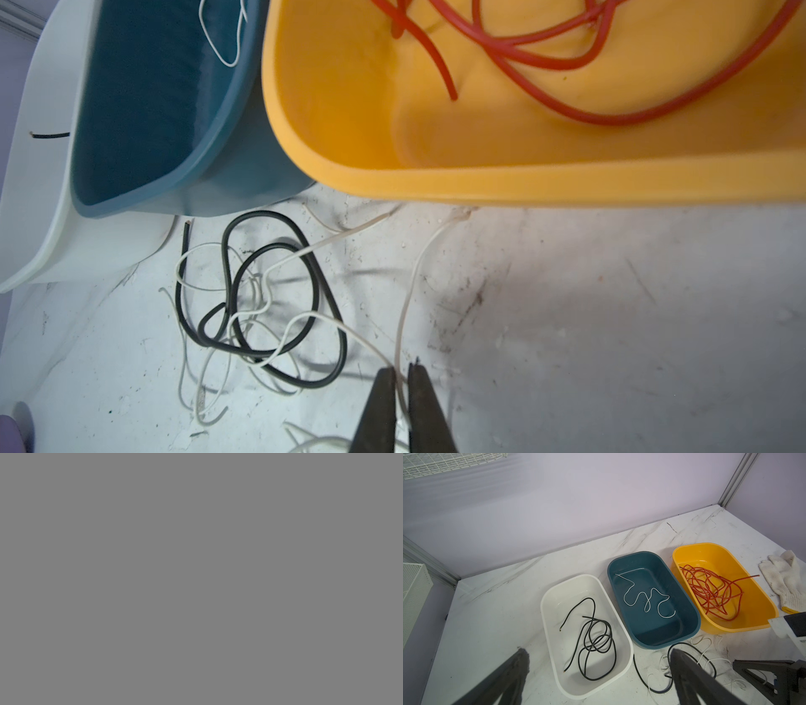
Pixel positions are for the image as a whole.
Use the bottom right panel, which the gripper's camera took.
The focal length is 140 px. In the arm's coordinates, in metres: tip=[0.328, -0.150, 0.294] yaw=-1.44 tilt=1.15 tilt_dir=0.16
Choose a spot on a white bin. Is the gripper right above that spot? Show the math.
White bin: pixel (555, 592)
Spot straight below the gripper: (608, 685)
Offset right in the image ≈ -0.135 m
Offset up in the image ≈ 0.197 m
Image right, in the arm's axes = (cos(yaw), sin(yaw)) = (cos(-1.44), sin(-1.44)) = (0.130, -0.991)
Image up, in the arm's axes = (-sin(yaw), cos(yaw)) = (0.991, 0.130)
Move = offset right * image right + offset up * image up = -0.135 * (0.130, -0.991) + 0.197 * (0.991, 0.130) = (0.178, 0.159) m
New position = tip + move = (0.328, -0.150) + (0.178, 0.159) = (0.506, 0.009) m
Length of the move = sqrt(0.178^2 + 0.159^2) = 0.239 m
Lined up (within 0.02 m)? 0.239 >= 0.02, so no
